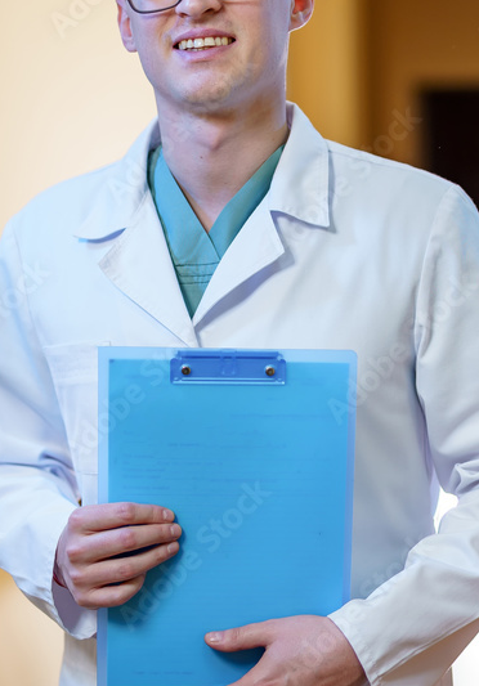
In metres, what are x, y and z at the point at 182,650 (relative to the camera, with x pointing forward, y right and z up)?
(1.19, -0.06, -0.30)

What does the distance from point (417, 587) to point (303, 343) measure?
0.92ft

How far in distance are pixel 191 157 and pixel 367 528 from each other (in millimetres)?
448

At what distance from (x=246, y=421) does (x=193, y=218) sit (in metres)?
0.30

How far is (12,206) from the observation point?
3084 mm

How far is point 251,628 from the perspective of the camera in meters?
1.16

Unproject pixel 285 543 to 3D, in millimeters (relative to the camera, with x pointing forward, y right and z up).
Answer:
(1170, 44, -195)

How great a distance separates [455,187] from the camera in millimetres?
1315

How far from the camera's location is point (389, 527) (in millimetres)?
1299

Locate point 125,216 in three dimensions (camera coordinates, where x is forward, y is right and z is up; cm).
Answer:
(136, -13, 14)

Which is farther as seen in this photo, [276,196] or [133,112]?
[133,112]

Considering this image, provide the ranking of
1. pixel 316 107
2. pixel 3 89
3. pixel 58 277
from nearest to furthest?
pixel 58 277
pixel 3 89
pixel 316 107

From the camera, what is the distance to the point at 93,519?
116cm

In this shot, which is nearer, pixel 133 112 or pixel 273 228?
pixel 273 228

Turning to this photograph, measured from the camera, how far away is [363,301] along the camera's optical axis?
4.16 feet

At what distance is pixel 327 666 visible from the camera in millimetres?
1138

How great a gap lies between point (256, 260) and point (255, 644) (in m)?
0.40

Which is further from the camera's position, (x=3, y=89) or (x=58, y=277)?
(x=3, y=89)

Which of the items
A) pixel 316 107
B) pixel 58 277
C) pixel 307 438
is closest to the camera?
pixel 307 438

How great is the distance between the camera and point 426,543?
119 centimetres

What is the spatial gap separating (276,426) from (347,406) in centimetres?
7

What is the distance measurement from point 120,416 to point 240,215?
0.31 m

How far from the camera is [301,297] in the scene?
1.29 meters
